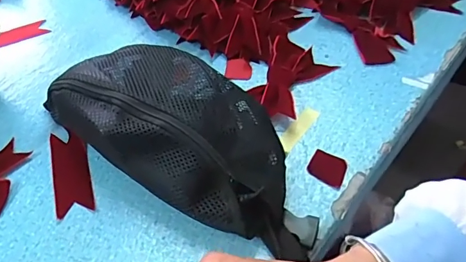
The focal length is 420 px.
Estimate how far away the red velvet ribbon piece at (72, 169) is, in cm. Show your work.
Endpoints: (50, 134), (63, 217)
Real size ~ 9.1 cm
Size in pixels = sqrt((63 - 50)**2 + (217 - 134)**2) = 84 px
Distance = focal length * real size / size in pixels = 420 * 9.1 / 84 = 45.5 cm
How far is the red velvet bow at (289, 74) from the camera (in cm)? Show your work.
Endpoints: (311, 48), (266, 111)
Real size ~ 9.3 cm
Size in pixels = sqrt((311 - 266)**2 + (111 - 48)**2) = 77 px
Distance = focal length * real size / size in pixels = 420 * 9.3 / 77 = 50.7 cm
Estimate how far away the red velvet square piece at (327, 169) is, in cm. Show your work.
Endpoints: (309, 161), (344, 177)
Real size ~ 3.9 cm
Size in pixels = sqrt((344 - 309)**2 + (177 - 161)**2) = 38 px
Distance = focal length * real size / size in pixels = 420 * 3.9 / 38 = 43.1 cm
